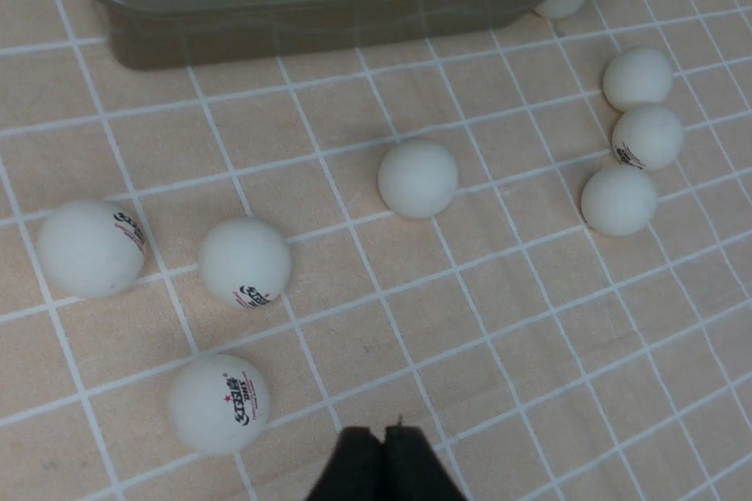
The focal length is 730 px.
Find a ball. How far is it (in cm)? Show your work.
Pixel: (90, 245)
Edges: (88, 199), (92, 298)
Size in pixels = √((92 − 88)² + (298 − 199)²) = 99 px
True size ≈ 3.9 cm
Distance = focal length × true size / size in pixels = 730 × 3.9 / 99 = 28.8 cm
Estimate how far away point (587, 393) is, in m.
0.397
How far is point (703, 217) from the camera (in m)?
0.479
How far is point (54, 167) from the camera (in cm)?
32.2
